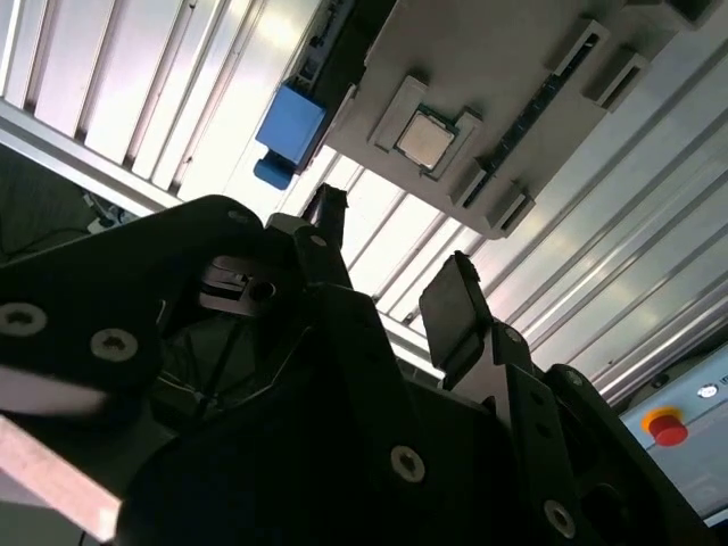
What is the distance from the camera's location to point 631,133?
33.5 cm

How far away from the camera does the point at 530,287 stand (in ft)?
1.343

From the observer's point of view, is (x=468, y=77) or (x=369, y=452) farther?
(x=468, y=77)

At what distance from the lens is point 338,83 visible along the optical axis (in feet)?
0.593

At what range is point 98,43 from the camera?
321 mm

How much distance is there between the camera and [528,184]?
35.1cm

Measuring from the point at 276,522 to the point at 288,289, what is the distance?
0.054 m

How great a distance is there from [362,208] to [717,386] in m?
0.361

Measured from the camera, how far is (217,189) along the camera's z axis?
1.232 feet

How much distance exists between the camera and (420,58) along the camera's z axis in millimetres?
308

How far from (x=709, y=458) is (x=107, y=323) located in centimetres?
59.2

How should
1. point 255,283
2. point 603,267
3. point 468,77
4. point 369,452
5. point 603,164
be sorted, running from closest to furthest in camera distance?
point 369,452
point 255,283
point 468,77
point 603,164
point 603,267

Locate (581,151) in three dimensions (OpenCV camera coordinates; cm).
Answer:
(16.9, -9.2, 34.4)

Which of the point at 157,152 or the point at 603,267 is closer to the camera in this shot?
the point at 157,152

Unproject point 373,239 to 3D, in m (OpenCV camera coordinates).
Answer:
(0.010, -0.027, 0.393)

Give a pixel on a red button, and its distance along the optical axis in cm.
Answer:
(664, 428), 41.3 cm

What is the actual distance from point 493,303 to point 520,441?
1.161ft

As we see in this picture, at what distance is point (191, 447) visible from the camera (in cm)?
6.0
